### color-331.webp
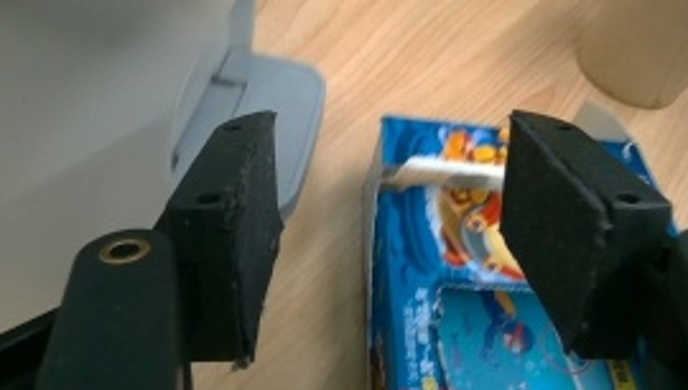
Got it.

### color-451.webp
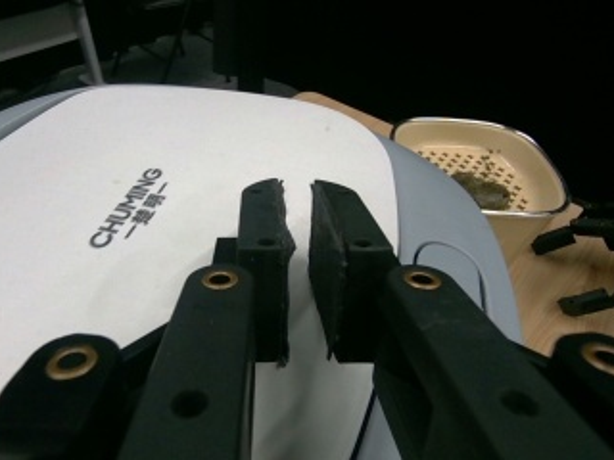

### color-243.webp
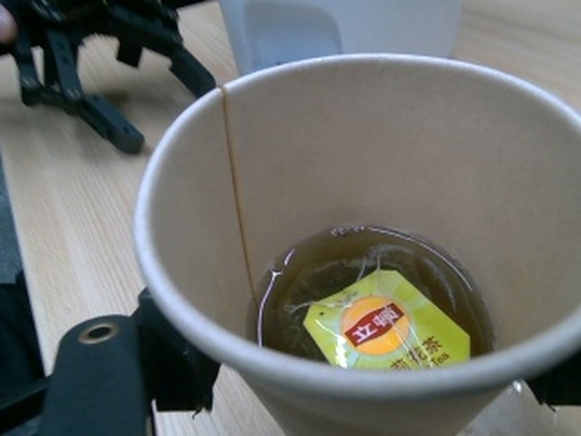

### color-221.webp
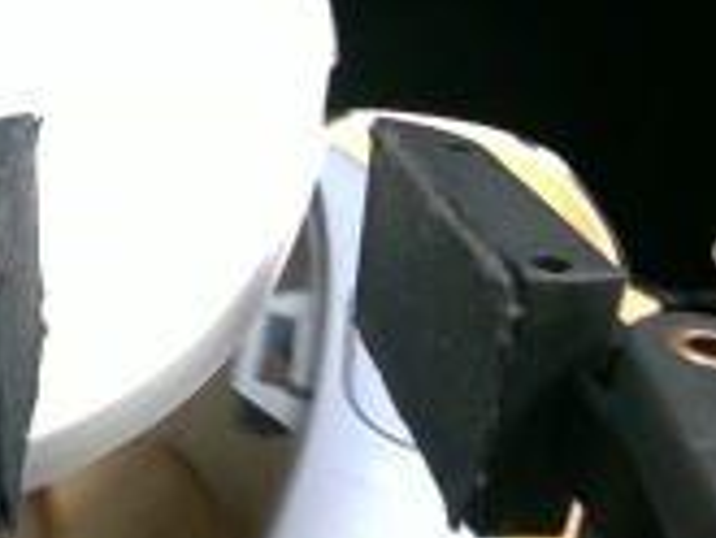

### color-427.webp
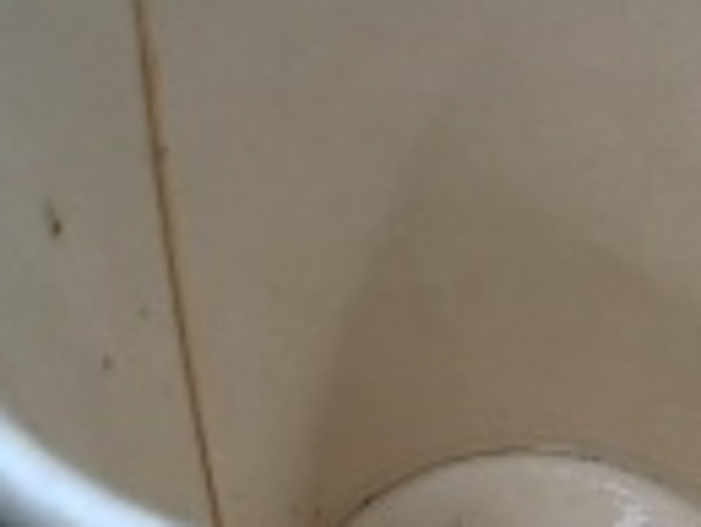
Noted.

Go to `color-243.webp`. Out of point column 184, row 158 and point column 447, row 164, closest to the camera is point column 184, row 158.
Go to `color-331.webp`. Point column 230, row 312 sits 8.4 cm from the camera.
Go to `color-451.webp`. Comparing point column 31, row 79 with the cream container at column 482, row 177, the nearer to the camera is the cream container at column 482, row 177.
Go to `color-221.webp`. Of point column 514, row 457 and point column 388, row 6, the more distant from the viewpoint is point column 388, row 6.
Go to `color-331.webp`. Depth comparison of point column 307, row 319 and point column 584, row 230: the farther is point column 307, row 319.
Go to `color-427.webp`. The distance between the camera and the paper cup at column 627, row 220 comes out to 13.3 cm.
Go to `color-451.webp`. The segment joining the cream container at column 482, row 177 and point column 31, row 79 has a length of 221.3 cm.
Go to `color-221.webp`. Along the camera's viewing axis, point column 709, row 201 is 124.2 cm out.
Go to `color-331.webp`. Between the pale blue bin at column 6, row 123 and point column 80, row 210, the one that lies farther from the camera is point column 80, row 210.
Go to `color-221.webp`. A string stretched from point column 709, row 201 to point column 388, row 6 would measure 49.0 cm.
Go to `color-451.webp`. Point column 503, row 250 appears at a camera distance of 36.7 cm.
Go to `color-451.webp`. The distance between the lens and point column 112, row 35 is 200.5 cm.
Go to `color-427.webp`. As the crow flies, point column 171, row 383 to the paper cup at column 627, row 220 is 5.5 cm.
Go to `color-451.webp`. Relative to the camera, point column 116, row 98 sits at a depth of 17.2 cm.
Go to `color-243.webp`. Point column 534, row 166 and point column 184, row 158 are 7.3 cm apart.
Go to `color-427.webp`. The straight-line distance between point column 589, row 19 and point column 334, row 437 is 6.6 cm.
